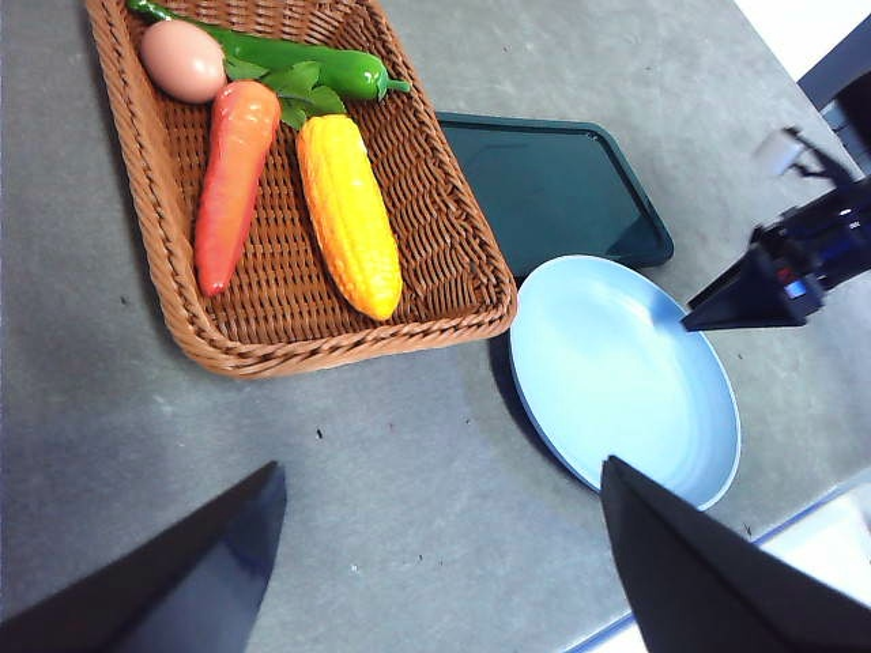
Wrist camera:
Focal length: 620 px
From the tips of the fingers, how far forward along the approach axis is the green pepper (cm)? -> 34.3 cm
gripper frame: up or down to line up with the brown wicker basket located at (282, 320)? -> down
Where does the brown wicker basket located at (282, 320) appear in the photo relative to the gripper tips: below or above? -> above
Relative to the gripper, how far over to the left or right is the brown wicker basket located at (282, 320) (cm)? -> 9.4 cm left
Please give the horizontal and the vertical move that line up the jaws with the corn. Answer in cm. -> 6.0 cm left; 1.6 cm up
